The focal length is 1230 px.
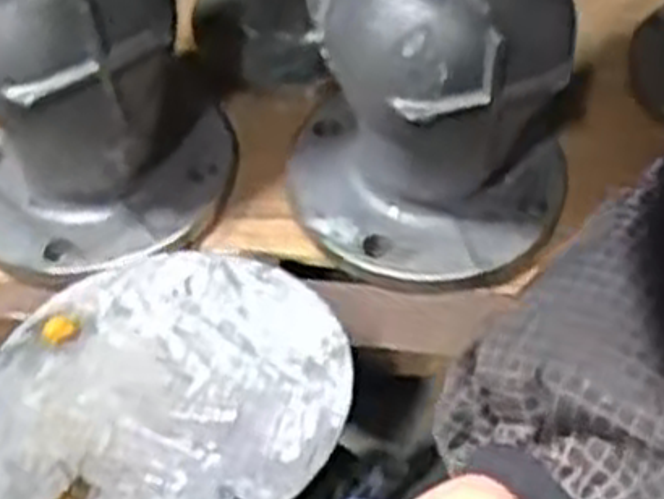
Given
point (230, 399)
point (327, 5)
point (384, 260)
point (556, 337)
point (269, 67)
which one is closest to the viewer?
point (556, 337)

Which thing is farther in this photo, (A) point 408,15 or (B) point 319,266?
(B) point 319,266

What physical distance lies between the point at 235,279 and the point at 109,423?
97 millimetres

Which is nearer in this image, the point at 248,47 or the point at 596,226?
the point at 596,226

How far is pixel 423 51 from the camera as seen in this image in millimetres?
608

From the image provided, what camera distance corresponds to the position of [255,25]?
2.860ft

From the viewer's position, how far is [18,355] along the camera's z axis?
600 millimetres

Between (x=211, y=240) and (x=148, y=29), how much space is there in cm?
15.5

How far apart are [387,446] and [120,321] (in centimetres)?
29.4

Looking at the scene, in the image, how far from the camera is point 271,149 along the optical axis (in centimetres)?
82.2

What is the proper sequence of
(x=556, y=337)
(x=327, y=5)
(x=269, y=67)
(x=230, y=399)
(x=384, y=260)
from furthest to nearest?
1. (x=269, y=67)
2. (x=384, y=260)
3. (x=327, y=5)
4. (x=230, y=399)
5. (x=556, y=337)

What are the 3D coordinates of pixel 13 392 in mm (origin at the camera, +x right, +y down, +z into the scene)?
(-147, 66, 593)

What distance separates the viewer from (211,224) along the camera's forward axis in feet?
2.573

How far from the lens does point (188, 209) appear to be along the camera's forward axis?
0.779m

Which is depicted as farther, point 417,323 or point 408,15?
point 417,323

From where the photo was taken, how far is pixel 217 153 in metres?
0.810

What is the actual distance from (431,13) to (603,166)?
0.789ft

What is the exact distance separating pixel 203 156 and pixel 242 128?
0.053 meters

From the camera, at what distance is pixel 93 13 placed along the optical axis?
633 millimetres

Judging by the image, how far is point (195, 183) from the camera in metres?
0.789

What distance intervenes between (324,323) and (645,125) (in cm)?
29.2

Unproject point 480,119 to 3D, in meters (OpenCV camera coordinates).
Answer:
(0.078, -0.069, 0.643)

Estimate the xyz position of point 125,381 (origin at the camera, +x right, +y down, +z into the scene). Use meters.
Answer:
(-0.095, 0.060, 0.587)
